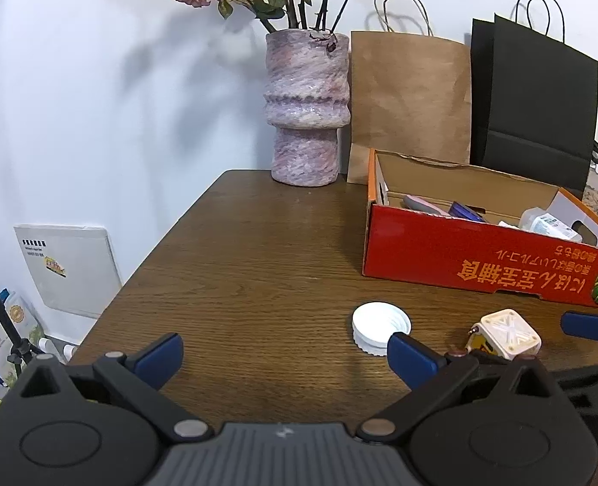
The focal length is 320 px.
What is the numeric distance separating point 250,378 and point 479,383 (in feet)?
0.452

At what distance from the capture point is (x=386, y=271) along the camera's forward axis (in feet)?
0.881

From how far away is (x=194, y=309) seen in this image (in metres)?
0.234

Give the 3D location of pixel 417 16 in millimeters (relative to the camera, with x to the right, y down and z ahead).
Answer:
(208, -391, 422)

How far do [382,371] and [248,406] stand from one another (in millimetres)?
86

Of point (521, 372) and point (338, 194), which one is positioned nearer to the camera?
point (521, 372)

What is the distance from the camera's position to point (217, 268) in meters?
0.284

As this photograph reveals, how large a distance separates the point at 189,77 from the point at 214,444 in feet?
1.987

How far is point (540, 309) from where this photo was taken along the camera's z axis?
23.3 centimetres

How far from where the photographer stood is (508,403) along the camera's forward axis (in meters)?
0.058

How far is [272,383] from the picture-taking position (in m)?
0.178

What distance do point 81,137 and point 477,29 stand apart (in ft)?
2.681

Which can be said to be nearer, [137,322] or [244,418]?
[244,418]

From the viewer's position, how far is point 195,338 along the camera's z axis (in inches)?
8.16

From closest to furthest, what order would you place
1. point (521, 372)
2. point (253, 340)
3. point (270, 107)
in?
point (521, 372), point (253, 340), point (270, 107)

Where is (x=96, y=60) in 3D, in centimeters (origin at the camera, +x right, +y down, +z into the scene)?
(-41.5, -38.8, 49.0)

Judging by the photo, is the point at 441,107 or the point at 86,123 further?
the point at 86,123

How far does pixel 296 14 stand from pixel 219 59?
17.9 centimetres

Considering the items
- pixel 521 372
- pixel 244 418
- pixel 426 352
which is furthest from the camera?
pixel 244 418

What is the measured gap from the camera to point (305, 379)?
181mm

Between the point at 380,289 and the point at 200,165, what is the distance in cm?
46.3

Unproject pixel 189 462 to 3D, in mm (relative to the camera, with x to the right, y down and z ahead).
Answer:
(-19, 39, 45)

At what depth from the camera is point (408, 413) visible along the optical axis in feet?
0.208
